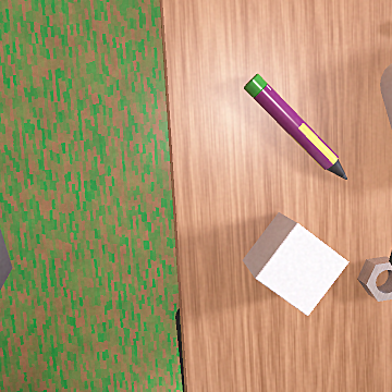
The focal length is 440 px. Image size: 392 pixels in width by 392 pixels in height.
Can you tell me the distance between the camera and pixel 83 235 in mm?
1355

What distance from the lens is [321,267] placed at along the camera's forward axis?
0.379 meters

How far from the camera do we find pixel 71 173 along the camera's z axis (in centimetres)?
132.9

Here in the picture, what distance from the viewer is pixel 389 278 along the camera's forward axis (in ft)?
1.471

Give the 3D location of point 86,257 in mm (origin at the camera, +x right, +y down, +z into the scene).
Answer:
(-338, 191, 1364)

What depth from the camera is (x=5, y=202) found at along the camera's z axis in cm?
132.3

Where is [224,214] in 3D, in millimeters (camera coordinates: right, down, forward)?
(28, 19, 428)

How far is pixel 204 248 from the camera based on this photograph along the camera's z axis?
43.0cm

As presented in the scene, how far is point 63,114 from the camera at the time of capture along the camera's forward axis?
1.306 metres

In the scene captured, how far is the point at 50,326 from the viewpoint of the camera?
138.1 cm

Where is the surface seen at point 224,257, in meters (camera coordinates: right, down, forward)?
(0.028, 0.061, 0.433)

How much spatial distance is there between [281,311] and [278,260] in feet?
0.312

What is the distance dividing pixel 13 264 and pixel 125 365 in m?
0.478

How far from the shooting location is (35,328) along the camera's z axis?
1378 mm

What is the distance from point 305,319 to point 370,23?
0.302 meters
